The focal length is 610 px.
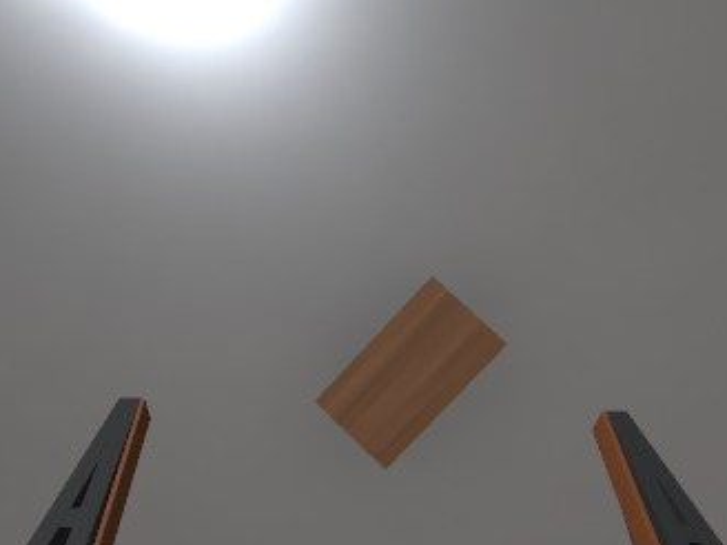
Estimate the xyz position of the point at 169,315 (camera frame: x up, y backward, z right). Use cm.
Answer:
(-1.5, -19.3, -6.3)

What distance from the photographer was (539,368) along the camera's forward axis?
180 millimetres

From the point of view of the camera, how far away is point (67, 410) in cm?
19.4

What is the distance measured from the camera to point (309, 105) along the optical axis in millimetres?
194

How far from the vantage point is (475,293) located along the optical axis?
0.604 ft

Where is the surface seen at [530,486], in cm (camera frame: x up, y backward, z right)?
(-6.4, -17.7, 4.9)

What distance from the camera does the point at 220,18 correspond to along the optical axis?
0.656ft

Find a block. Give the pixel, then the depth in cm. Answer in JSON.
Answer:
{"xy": [411, 373], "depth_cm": 16.5}

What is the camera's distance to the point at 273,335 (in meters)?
0.189

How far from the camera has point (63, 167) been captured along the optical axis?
0.201 metres

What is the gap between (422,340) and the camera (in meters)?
0.165
